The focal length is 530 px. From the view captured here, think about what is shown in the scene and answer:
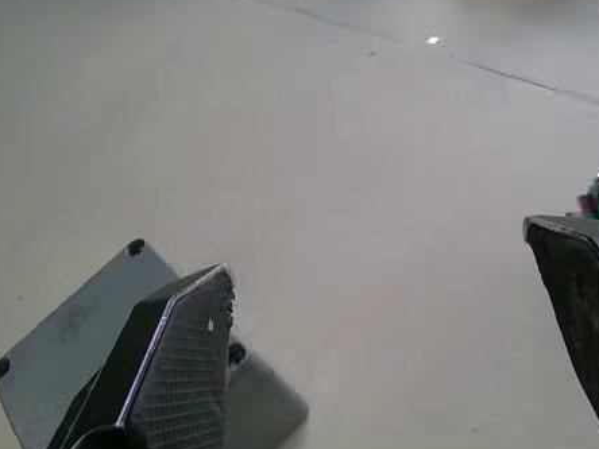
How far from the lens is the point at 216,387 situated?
0.290ft

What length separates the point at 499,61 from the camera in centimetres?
28.4

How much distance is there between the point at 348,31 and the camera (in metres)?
0.337

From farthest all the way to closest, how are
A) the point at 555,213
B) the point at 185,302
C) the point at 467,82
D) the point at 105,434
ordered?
the point at 467,82, the point at 555,213, the point at 185,302, the point at 105,434

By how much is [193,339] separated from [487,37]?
0.914 feet

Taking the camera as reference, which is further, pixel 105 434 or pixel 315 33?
pixel 315 33

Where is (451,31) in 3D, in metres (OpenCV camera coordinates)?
(0.091, -0.115, 0.310)

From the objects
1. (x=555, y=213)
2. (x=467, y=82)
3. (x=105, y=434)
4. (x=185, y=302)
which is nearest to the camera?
(x=105, y=434)

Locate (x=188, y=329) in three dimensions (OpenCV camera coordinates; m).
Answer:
(-0.017, 0.016, 0.082)

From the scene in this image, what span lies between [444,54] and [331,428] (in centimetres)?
21.7

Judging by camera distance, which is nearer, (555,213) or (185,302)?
(185,302)

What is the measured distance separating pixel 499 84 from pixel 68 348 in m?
0.237

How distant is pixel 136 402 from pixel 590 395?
66 mm

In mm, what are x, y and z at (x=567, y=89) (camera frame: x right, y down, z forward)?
(135, -68, 256)

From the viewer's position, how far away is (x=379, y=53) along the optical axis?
31.7 centimetres

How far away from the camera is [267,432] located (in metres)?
0.188

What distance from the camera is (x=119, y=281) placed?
0.191 m

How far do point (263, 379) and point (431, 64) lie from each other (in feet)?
0.688

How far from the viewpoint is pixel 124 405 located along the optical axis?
0.063 m

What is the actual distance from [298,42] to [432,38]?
8.7 centimetres

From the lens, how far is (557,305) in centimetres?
9.0

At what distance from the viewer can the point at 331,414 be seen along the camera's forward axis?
197 millimetres

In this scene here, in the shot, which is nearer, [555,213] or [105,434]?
[105,434]
